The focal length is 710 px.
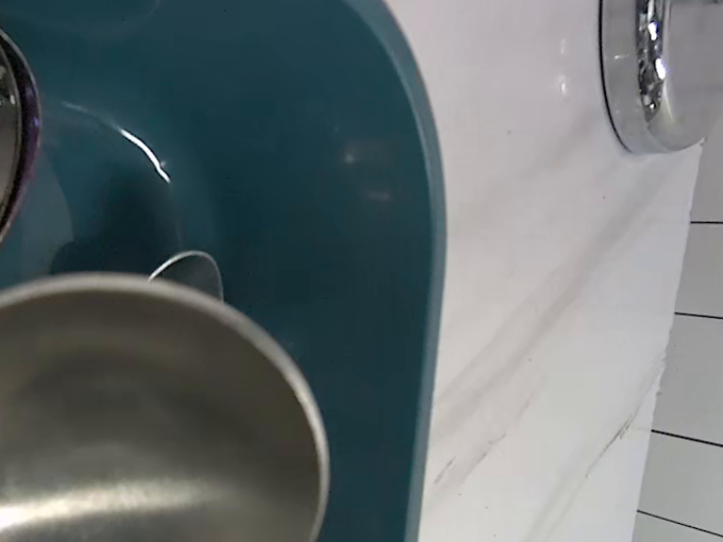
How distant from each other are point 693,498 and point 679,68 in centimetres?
31.1

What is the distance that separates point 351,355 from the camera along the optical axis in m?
0.158

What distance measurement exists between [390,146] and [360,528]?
0.075 m

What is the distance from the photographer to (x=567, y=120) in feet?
1.194

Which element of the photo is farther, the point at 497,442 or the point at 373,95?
the point at 497,442

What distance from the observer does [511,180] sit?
33.0 cm

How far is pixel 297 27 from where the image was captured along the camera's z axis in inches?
5.05

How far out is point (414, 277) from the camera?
0.149 metres

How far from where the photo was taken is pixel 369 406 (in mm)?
157

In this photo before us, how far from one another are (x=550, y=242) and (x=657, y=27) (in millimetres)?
89

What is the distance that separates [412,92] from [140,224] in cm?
6.5

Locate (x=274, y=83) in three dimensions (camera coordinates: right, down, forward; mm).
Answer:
(-17, -32, 141)

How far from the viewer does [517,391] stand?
0.364 m

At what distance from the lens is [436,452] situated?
0.309 metres

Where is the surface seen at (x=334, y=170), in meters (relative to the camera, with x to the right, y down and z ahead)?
(-0.007, -0.018, 0.152)

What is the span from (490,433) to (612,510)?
201mm

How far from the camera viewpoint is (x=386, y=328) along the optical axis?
0.504 feet

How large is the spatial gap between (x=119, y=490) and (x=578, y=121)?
1.040 feet

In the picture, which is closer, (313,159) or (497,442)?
(313,159)

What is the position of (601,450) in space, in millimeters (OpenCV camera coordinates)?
(133, 103, 474)
